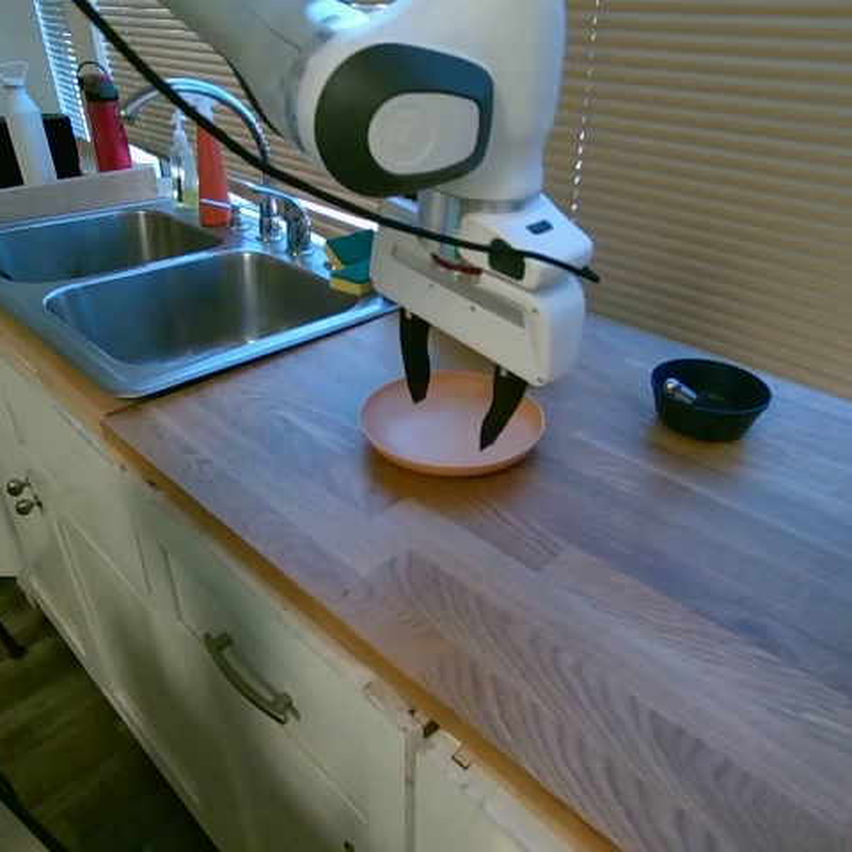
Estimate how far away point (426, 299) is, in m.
0.56
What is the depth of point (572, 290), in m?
0.48
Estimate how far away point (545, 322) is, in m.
0.48
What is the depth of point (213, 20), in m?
0.43
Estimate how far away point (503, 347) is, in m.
0.52
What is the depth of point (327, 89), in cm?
38.0
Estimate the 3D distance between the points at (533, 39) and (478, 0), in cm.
4.0
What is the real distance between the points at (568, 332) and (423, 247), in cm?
13.7
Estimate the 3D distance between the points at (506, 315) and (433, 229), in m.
0.08
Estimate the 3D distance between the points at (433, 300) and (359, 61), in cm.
21.4
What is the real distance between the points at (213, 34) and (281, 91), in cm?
5.8
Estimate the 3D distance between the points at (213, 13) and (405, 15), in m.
0.12
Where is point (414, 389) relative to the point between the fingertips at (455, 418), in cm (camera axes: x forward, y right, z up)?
1.0, -3.7, 2.6
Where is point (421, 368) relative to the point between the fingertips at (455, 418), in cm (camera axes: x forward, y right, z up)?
-0.4, -3.0, 4.4
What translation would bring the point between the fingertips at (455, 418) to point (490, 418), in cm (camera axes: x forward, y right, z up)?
-5.2, 2.6, -0.1
